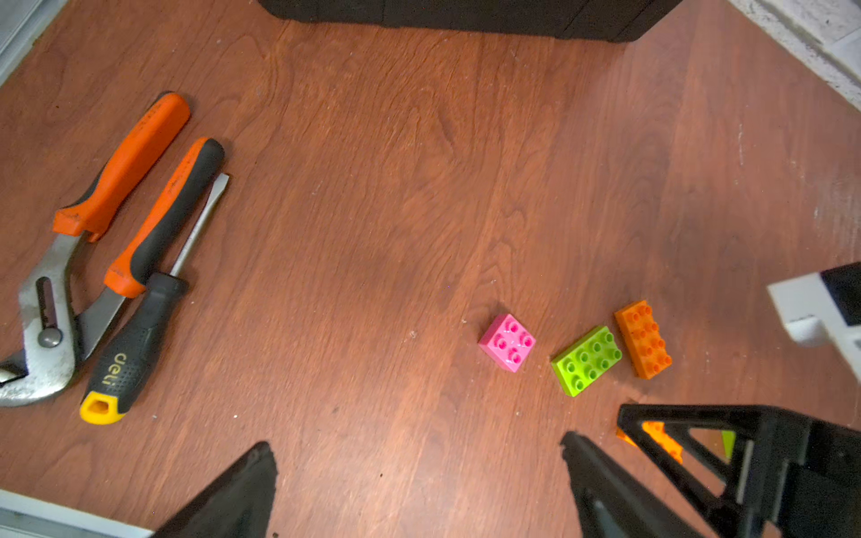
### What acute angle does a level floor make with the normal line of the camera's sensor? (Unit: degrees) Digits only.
71

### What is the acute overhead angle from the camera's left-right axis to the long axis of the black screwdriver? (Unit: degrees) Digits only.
71

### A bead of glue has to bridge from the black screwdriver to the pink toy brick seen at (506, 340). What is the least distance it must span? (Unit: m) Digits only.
0.208

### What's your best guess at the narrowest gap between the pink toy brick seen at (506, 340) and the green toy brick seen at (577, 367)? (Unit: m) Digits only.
0.033

